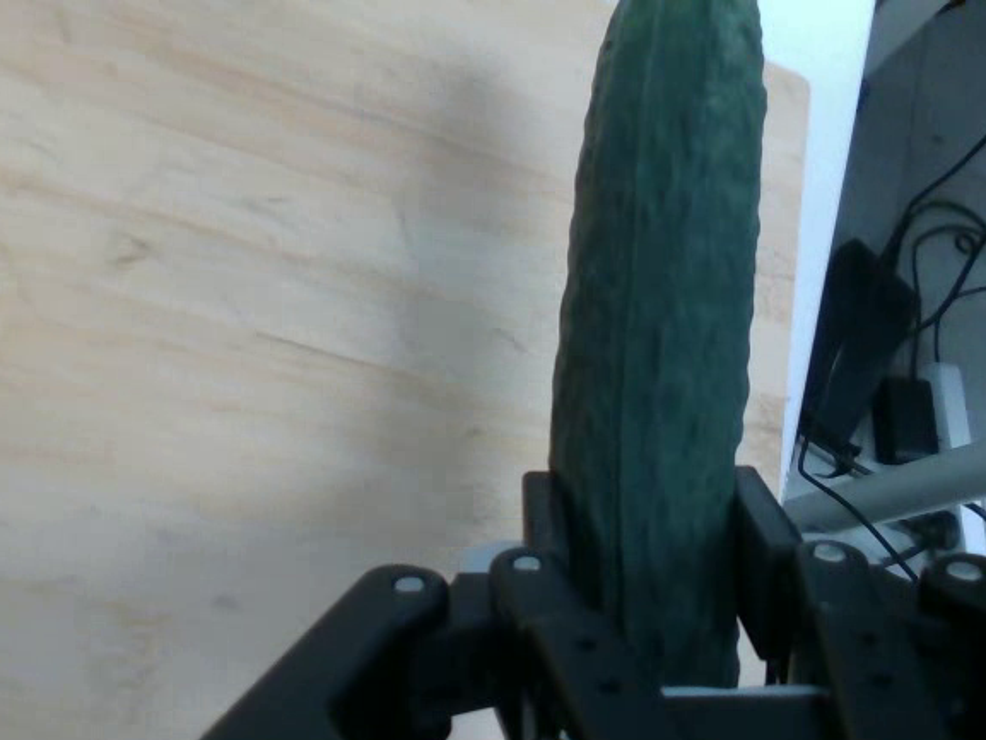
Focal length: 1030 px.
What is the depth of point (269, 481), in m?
0.25
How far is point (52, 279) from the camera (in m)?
0.25
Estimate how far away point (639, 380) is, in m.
0.17
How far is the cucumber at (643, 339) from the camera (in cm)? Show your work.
Physical size ≈ 3.2 cm
Edge pixels: (560, 335), (746, 344)
Size in pixels = √((746 - 560)² + (344 - 335)²) = 186 px
Distance = focal length · physical size / size in pixels = 1030 · 3.2 / 186 = 17.7 cm
